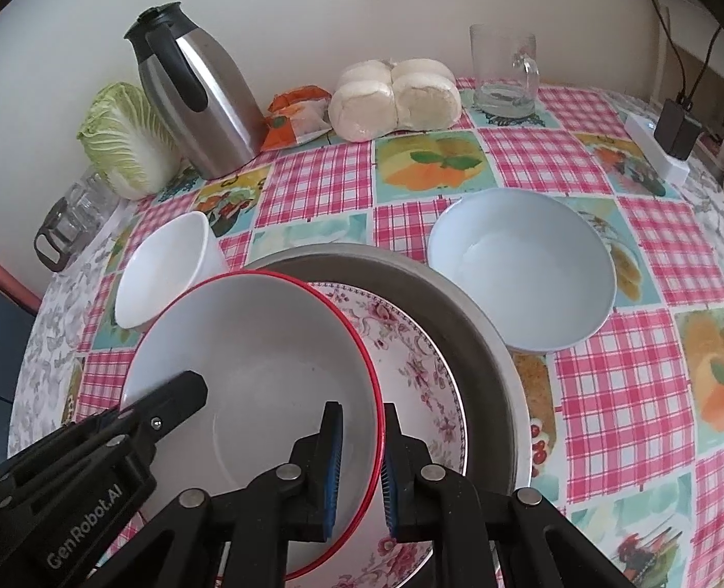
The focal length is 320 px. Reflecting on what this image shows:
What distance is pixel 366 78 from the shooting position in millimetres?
298

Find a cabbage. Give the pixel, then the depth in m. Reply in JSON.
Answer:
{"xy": [127, 135], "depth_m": 0.326}

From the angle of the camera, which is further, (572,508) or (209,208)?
(209,208)

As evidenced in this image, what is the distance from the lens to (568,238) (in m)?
0.174

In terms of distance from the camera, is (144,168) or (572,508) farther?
(144,168)

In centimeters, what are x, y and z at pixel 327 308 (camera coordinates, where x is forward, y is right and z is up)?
(10.9, -1.2, -0.5)

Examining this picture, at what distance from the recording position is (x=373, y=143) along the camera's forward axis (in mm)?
335

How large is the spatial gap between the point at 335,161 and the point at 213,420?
0.287 m

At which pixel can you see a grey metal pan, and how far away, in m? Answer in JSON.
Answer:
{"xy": [482, 336], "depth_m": 0.133}

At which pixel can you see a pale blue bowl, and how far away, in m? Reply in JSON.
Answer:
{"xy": [523, 269], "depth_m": 0.189}

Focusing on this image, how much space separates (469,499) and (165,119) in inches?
18.72

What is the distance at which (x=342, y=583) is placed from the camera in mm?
98

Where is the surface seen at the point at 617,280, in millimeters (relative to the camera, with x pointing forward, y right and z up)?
(189, 200, 17)

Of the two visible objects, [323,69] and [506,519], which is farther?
[323,69]

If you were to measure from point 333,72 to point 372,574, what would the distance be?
0.603 metres

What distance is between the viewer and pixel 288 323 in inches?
5.13

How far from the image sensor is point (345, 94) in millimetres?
292

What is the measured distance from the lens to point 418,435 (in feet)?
0.467

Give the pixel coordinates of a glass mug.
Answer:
(505, 68)

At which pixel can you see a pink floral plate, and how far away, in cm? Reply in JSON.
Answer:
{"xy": [410, 357], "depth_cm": 15.4}

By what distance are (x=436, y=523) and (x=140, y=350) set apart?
13.0 centimetres

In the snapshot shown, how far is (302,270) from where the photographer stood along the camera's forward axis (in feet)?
0.624

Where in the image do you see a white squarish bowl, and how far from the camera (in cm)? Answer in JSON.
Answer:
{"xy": [163, 269], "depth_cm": 27.3}
